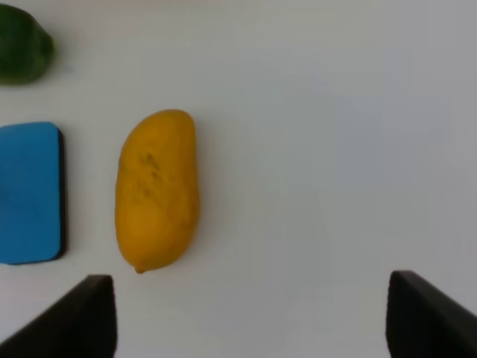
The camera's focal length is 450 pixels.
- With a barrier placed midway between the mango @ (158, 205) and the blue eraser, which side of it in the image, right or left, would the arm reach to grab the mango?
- Right.
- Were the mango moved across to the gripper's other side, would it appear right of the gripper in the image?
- Yes.
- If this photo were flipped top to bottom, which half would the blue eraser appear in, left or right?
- Left.
